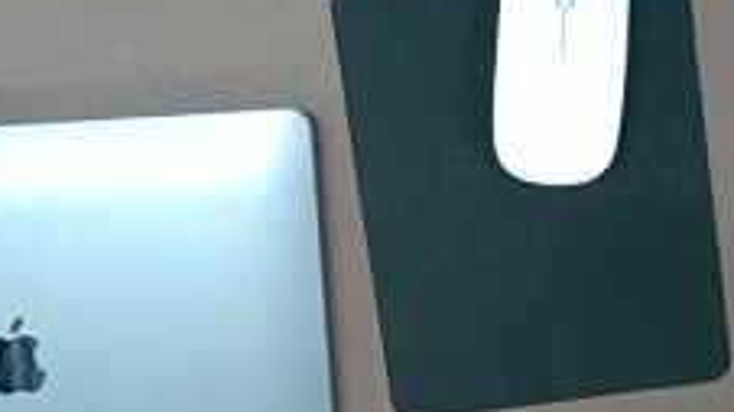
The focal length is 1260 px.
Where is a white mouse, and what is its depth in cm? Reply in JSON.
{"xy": [563, 8], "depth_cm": 54.9}
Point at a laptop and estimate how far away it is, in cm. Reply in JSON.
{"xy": [14, 342], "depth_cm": 60.1}
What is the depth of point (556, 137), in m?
0.562
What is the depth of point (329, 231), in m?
0.599
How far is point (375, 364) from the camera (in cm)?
60.9
